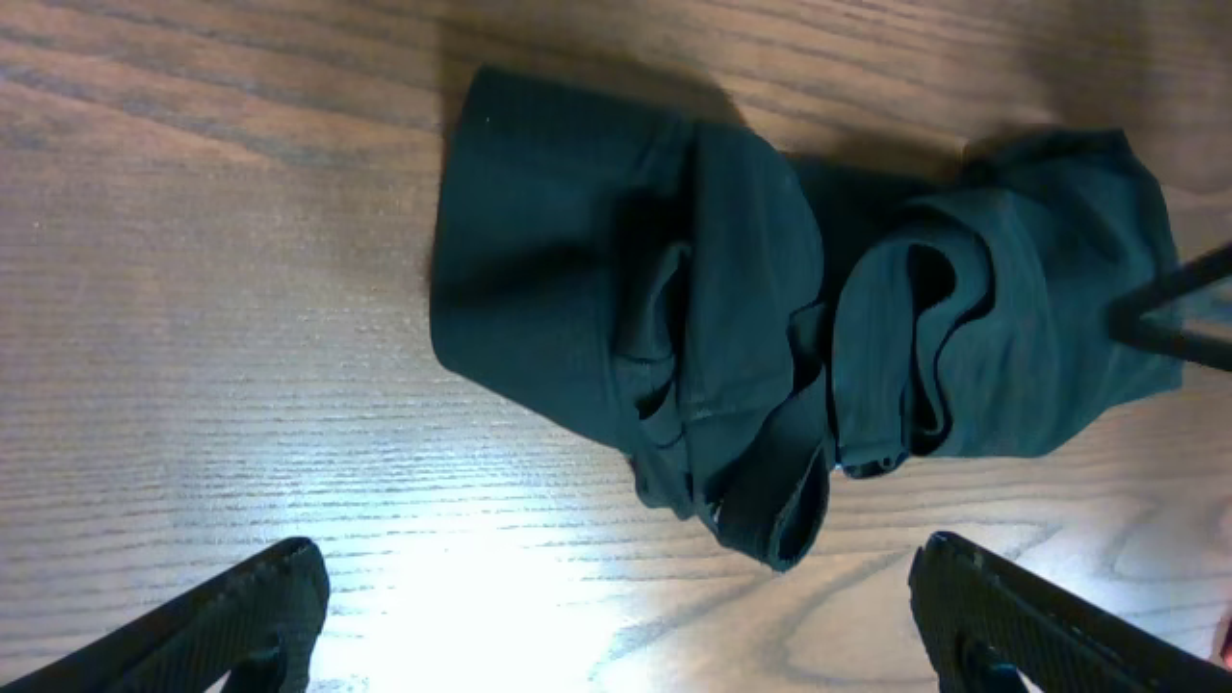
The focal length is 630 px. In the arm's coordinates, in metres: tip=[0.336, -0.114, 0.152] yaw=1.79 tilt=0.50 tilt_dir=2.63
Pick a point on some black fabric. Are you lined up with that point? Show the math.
Black fabric: at (776, 318)
Spot straight below the gripper: (478, 396)
Offset right in the picture ≈ 0.091 m
Offset up in the picture ≈ 0.033 m
Picture right, in the arm's axes = (cos(yaw), sin(yaw)) = (cos(1.79), sin(1.79)) = (-0.217, 0.976)
Picture up, in the arm's axes = (-sin(yaw), cos(yaw)) = (-0.976, -0.217)
Move = offset right × picture right + offset up × picture up = 0.091 × (-0.217, 0.976) + 0.033 × (-0.976, -0.217) = (-0.052, 0.082) m
New position = tip + move = (0.336, -0.114) + (-0.052, 0.082) = (0.284, -0.032) m
Length of the move = √((-0.052)² + 0.082²) = 0.097 m
Lined up (within 0.02 m)? 0.097 ≥ 0.02, so no
